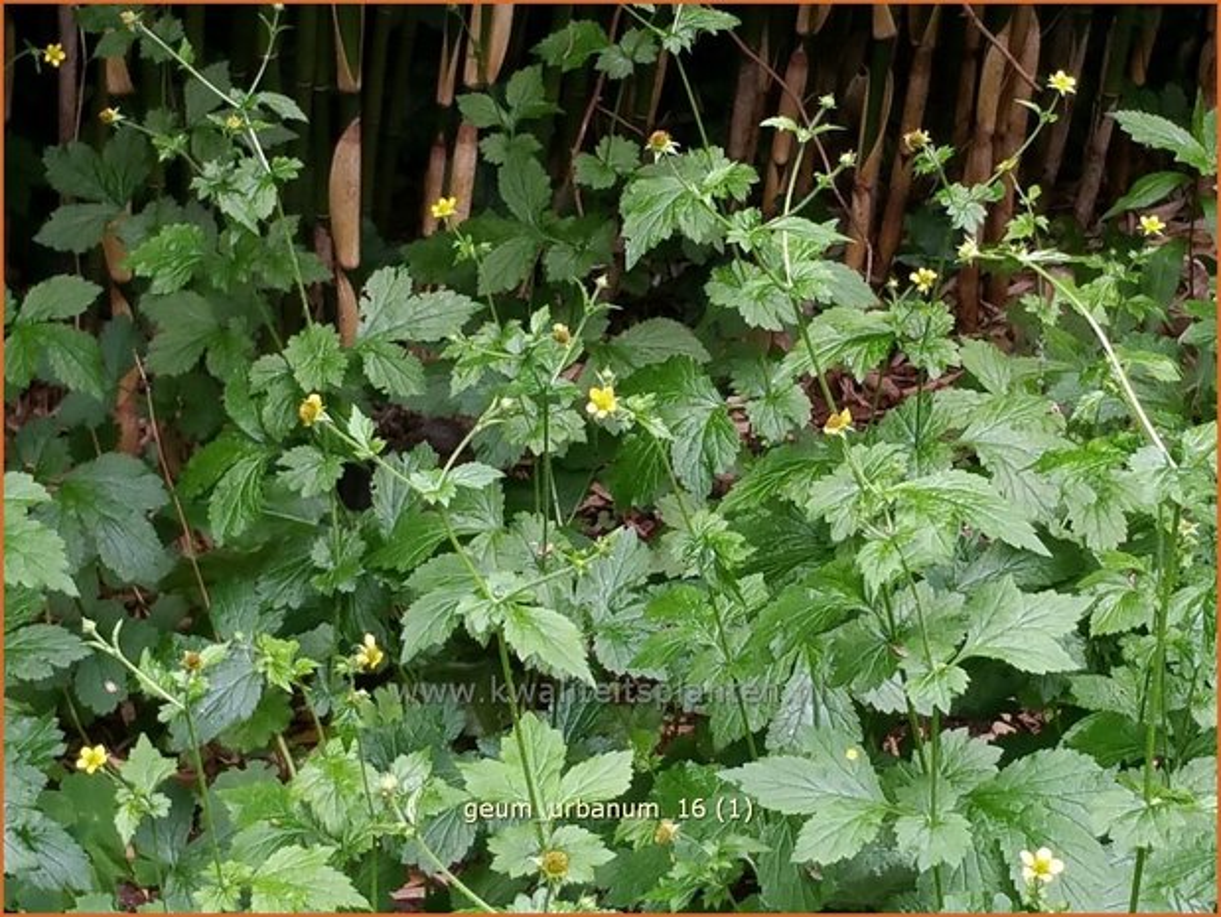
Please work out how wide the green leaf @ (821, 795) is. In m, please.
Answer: 0.087 metres
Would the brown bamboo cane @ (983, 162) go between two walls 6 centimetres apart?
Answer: yes
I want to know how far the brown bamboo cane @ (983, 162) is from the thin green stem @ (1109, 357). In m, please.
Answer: 1.022 metres
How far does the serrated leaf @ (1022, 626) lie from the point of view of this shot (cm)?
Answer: 154.4 centimetres
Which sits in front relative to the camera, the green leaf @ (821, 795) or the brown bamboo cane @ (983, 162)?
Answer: the green leaf
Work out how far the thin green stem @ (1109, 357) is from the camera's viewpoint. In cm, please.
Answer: 150.0 centimetres
